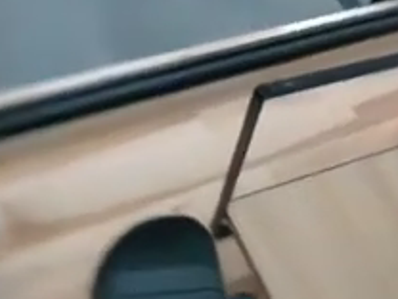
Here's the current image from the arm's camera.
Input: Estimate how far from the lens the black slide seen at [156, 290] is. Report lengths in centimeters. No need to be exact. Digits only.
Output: 43
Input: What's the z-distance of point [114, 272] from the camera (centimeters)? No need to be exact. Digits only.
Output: 44
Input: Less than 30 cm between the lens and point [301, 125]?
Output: Nope.
